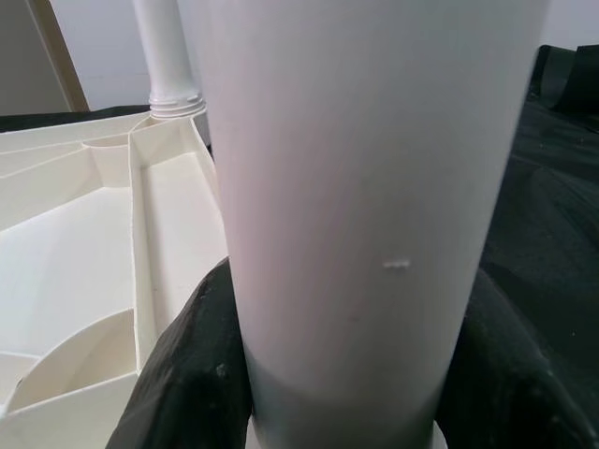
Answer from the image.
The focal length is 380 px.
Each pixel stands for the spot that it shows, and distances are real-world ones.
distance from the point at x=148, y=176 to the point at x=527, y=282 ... 0.29 m
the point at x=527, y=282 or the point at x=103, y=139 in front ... The point at x=527, y=282
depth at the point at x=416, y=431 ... 0.06 m
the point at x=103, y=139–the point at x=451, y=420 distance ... 0.34 m
